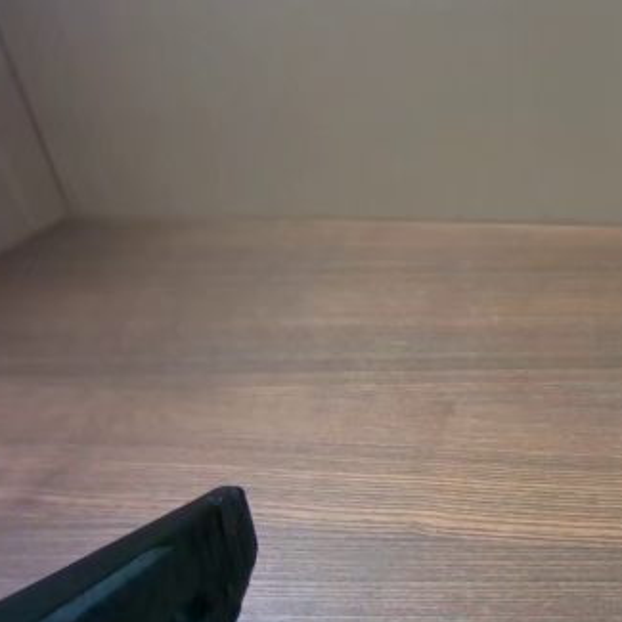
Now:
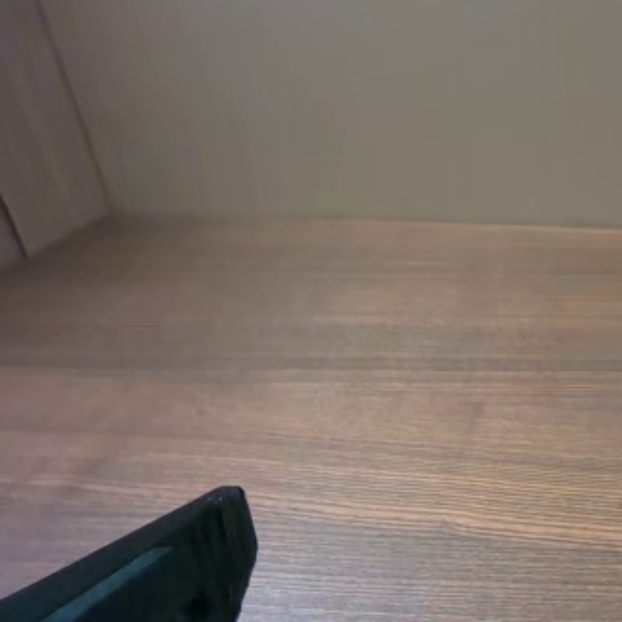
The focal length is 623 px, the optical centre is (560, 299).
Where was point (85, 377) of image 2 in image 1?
[42, 386]
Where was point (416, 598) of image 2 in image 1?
[385, 600]
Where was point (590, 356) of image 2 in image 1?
[560, 354]
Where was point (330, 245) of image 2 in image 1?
[297, 247]
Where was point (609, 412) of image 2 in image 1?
[579, 408]
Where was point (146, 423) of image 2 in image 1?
[107, 432]
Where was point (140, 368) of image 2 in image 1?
[101, 375]
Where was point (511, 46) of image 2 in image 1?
[478, 44]
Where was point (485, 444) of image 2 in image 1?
[455, 444]
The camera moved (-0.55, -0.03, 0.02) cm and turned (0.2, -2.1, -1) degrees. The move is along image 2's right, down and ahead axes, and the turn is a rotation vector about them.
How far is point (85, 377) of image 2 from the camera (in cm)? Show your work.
Same point in image 1: (42, 386)
Lens distortion: too large to triangulate
Depth by eye ≈ 41.7 cm
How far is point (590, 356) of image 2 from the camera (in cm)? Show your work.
Same point in image 1: (560, 354)
Lens distortion: small
Without the rotation = (560, 354) rotated by (-0.2, 2.1, 1) degrees = (582, 356)
Shift in x = 582 − 590 = -8 px, too small to triangulate
Depth by eye ≈ 43.4 cm
